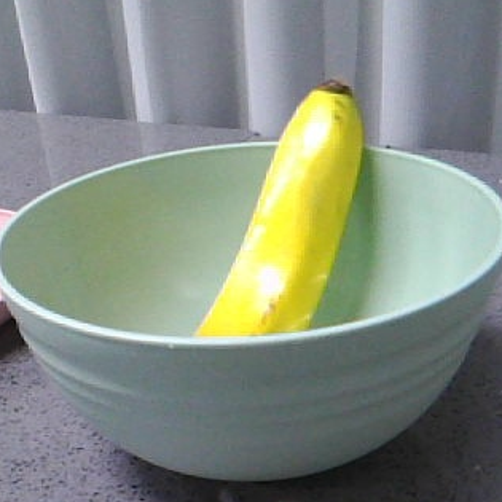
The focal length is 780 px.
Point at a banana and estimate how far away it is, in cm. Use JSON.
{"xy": [270, 294], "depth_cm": 33.4}
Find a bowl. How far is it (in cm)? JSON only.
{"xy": [110, 265], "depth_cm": 37.3}
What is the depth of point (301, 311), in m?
0.339
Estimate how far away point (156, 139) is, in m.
0.763
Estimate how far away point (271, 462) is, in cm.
26.3
